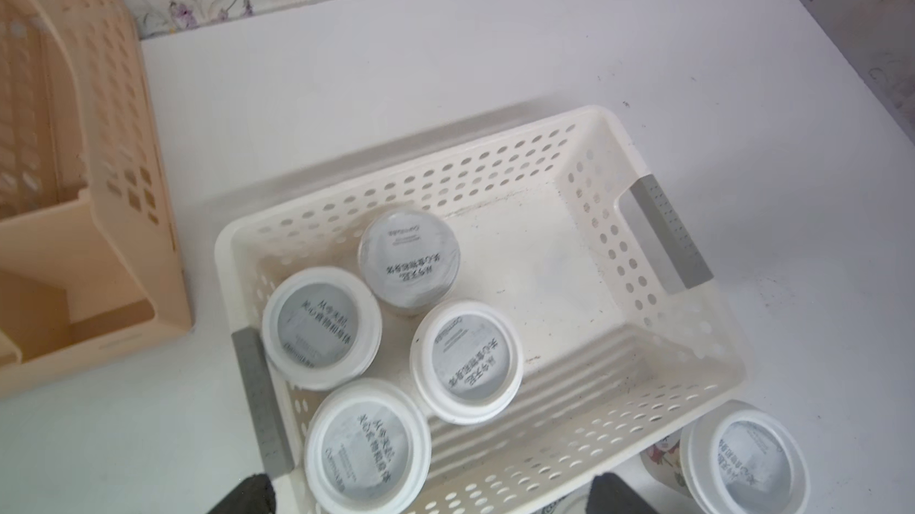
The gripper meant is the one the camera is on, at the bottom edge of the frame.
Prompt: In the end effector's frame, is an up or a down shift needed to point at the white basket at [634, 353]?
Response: down

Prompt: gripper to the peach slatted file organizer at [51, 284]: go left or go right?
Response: left

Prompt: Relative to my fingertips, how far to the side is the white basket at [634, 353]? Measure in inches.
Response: right: 6.7 in

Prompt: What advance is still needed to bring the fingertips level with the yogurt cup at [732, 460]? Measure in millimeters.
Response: approximately 98 mm

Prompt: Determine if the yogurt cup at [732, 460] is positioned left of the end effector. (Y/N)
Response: N

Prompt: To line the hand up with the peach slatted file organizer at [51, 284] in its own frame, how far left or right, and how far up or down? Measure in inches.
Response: left: 10.9 in, then down: 1.3 in

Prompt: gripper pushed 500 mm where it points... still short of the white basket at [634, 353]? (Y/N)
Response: N

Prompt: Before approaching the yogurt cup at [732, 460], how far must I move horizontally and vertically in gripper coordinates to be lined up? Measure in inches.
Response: right: 7.5 in, then down: 4.4 in

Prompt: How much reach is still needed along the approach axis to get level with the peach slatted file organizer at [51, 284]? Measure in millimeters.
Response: approximately 174 mm

